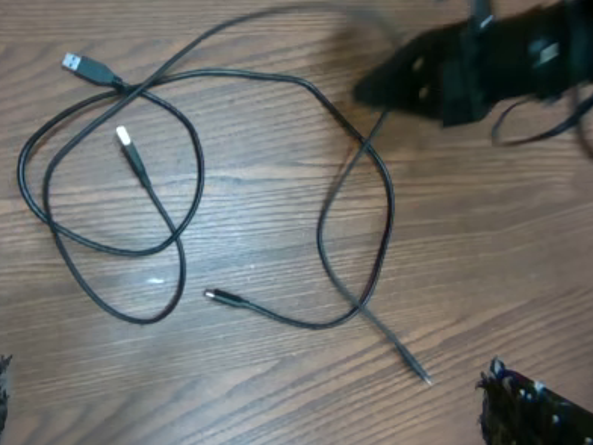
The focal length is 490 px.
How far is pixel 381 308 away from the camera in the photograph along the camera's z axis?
1.465ft

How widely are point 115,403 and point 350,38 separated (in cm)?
38.1

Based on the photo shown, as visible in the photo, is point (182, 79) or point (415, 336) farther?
point (415, 336)

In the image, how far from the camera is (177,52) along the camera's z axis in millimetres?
414

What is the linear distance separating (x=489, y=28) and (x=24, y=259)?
36.9 cm

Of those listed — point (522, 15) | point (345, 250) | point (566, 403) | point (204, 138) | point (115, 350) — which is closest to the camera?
point (566, 403)

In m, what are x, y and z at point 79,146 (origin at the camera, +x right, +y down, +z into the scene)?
(-0.172, -0.061, 0.375)

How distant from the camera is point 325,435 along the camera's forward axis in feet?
1.355

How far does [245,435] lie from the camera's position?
39.0cm

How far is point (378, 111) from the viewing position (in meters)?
0.473

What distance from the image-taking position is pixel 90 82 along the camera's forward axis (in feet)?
1.261

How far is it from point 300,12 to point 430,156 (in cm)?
18.4

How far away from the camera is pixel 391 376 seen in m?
0.440

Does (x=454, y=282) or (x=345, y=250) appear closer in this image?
(x=345, y=250)

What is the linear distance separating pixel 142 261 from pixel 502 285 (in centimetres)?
34.0

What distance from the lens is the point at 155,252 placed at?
38.4 cm

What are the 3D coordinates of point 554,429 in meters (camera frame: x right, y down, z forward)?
(0.039, 0.032, 0.080)

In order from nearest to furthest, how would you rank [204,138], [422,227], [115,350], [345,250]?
[115,350], [204,138], [345,250], [422,227]

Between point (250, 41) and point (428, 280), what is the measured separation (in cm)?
27.2

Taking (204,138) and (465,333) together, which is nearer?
(204,138)

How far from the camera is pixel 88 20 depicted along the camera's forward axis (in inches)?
15.39

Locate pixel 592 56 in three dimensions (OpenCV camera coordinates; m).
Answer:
(0.178, -0.101, 0.312)

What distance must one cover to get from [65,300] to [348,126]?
284 mm
